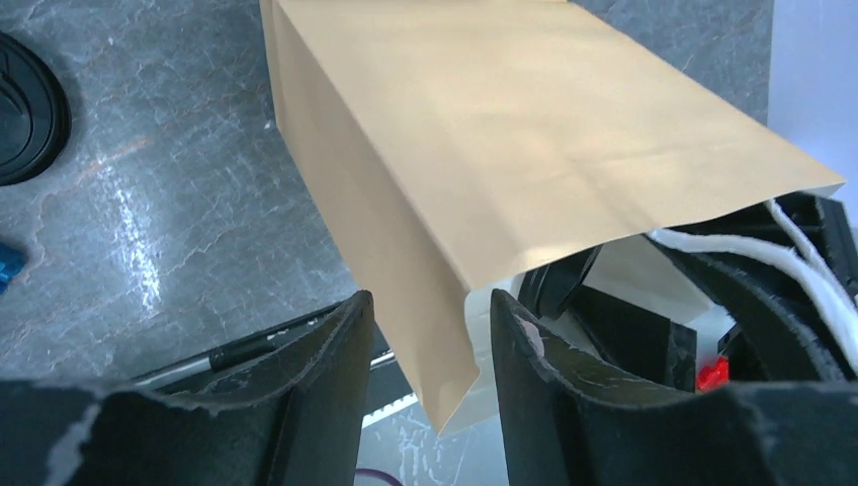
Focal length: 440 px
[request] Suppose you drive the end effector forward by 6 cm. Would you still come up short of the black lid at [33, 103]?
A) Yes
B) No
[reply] A) Yes
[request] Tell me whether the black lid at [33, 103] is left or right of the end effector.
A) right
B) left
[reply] B) left
